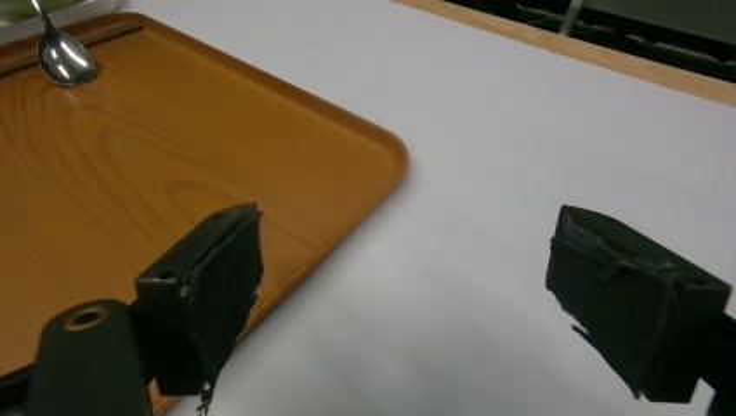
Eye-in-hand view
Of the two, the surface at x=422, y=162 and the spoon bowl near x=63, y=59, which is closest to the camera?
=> The surface at x=422, y=162.
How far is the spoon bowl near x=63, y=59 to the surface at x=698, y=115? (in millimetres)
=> Approx. 533 mm.
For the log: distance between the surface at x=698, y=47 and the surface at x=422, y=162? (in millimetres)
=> Approx. 1942 mm.
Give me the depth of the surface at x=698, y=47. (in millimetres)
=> Approx. 1543 mm.
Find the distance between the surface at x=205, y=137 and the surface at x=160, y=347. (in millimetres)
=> Approx. 236 mm.
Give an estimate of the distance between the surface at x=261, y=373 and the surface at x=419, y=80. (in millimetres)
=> Approx. 270 mm.
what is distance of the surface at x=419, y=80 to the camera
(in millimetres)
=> Approx. 338 mm.
